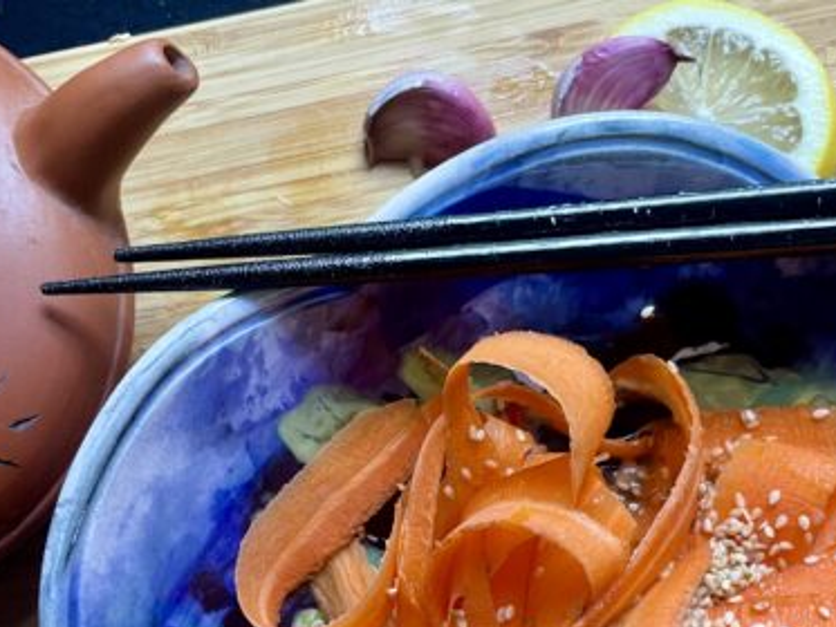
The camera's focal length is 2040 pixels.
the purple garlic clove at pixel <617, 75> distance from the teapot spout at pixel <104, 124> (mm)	116
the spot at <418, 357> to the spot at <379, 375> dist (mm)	9
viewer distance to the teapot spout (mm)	392
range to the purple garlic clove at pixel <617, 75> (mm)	442
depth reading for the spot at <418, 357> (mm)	421
